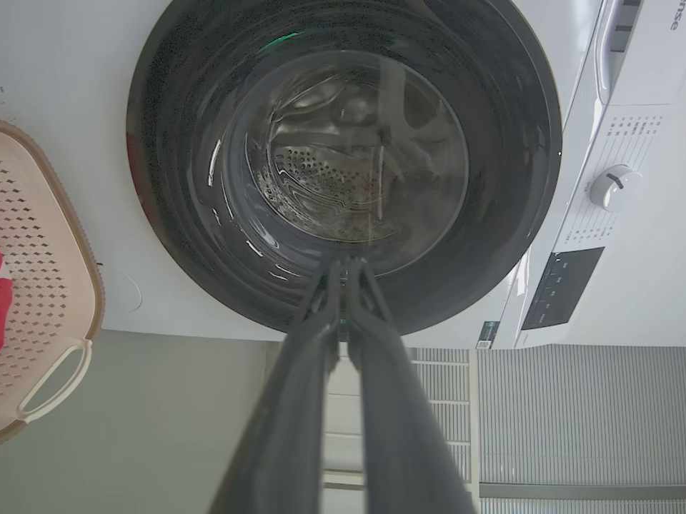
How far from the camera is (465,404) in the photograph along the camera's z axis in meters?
1.67

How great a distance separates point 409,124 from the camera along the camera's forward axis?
428mm

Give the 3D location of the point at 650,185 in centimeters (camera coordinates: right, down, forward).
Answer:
(40.3, -9.3, 43.6)

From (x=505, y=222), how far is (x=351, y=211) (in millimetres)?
213

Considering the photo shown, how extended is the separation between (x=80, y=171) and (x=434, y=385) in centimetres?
164.8

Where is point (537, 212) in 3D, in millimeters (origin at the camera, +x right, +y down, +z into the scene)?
(226, -52, 401)

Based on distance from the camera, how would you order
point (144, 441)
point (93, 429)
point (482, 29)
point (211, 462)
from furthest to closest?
point (211, 462) → point (144, 441) → point (93, 429) → point (482, 29)

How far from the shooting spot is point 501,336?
1.891 ft

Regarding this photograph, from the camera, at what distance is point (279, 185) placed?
510 mm

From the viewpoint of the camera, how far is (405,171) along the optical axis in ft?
1.53

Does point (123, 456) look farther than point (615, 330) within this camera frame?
Yes

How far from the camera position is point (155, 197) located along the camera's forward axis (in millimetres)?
434

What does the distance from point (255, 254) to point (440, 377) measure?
4.861 feet

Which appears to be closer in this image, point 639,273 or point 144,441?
point 639,273

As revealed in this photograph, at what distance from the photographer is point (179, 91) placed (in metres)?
0.37

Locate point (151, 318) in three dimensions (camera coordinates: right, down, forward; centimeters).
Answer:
(-33.8, 11.0, 62.4)

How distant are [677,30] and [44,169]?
2.325 feet

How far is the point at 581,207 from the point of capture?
0.45 m

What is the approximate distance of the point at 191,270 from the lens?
0.49 metres

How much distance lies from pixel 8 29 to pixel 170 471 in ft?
3.38

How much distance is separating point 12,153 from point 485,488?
6.424 feet

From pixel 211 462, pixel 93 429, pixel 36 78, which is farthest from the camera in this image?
pixel 211 462
